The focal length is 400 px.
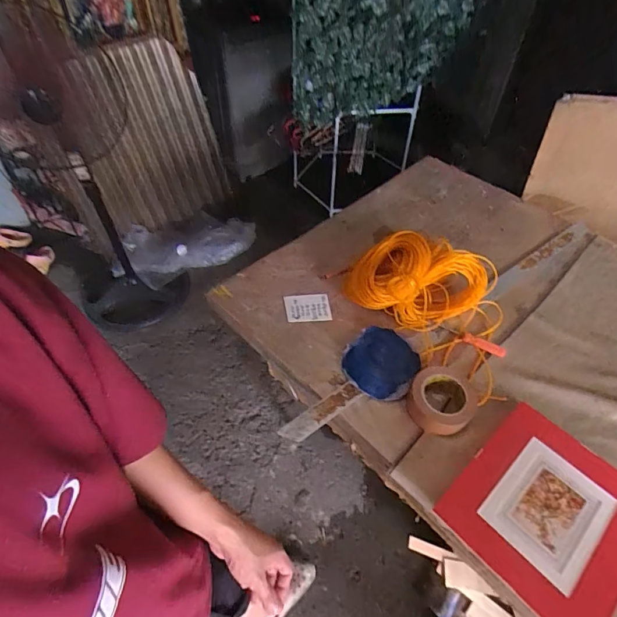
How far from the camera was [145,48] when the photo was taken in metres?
1.82

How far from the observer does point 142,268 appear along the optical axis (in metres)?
1.92

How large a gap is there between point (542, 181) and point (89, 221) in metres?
2.03

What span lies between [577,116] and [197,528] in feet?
4.71

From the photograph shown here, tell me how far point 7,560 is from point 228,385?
1431 mm

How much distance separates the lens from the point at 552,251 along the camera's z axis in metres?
1.02

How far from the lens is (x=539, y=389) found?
77.4cm

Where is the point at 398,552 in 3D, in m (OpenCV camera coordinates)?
(0.280, 0.760, 1.229)

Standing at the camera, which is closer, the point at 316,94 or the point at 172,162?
the point at 316,94

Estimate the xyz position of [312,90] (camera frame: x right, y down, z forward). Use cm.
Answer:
(1.3, -74.2, 134.5)

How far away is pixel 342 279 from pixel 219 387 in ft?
2.94

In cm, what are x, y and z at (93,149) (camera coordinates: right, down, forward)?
(-99.3, -73.5, 182.3)

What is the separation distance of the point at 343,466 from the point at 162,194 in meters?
1.65

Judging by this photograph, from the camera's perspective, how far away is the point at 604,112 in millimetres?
1148

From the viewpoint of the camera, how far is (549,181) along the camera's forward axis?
4.223ft

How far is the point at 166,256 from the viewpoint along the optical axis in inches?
79.49

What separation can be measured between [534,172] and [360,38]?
71.1cm

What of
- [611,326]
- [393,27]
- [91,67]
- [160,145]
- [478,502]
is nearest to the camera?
[478,502]

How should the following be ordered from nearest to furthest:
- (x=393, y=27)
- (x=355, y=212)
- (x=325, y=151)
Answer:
(x=355, y=212) < (x=393, y=27) < (x=325, y=151)

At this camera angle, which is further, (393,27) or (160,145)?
(160,145)

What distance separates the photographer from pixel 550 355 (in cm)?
82.7

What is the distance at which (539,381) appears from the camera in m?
0.79

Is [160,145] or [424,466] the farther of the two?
[160,145]
